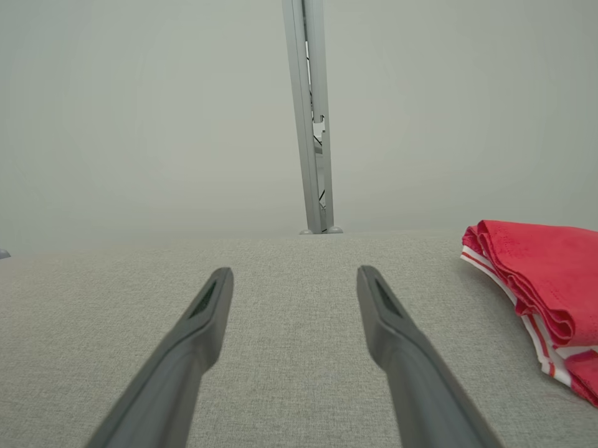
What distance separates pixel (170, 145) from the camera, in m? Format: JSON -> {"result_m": 0.729}
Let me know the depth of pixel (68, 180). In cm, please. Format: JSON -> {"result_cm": 79.3}
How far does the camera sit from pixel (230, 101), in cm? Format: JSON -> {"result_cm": 67.7}
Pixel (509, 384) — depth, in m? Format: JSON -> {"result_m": 0.209}
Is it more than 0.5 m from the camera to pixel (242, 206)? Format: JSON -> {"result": true}
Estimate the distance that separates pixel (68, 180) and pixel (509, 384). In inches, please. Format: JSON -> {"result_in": 38.5}
